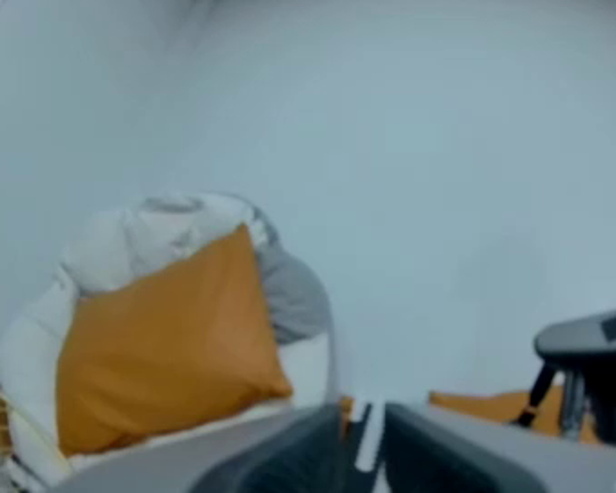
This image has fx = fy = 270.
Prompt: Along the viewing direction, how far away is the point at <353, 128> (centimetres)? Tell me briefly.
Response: It's roughly 89.8 cm from the lens.

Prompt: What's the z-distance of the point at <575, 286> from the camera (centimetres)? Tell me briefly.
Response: 52.6 cm.

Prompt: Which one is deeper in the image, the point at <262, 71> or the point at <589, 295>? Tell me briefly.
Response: I think the point at <262, 71>.

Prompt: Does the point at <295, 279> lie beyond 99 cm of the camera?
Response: No

